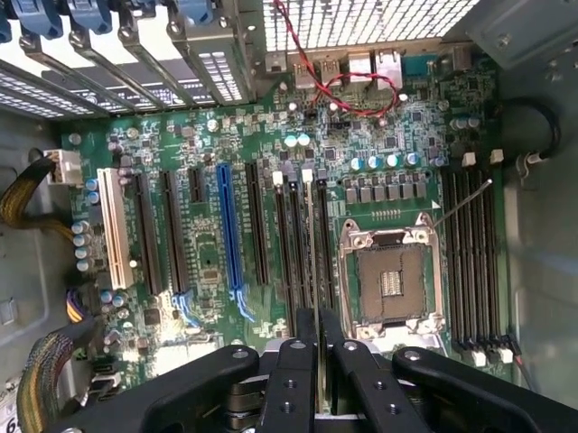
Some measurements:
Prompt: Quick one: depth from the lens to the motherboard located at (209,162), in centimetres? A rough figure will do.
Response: 26 centimetres

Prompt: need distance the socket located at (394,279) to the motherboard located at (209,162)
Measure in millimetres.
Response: 165 millimetres

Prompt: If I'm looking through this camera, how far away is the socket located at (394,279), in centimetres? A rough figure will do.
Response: 27 centimetres

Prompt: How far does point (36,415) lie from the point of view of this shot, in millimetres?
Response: 190 millimetres

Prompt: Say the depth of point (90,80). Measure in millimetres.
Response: 189 millimetres

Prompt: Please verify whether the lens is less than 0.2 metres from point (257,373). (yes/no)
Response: yes

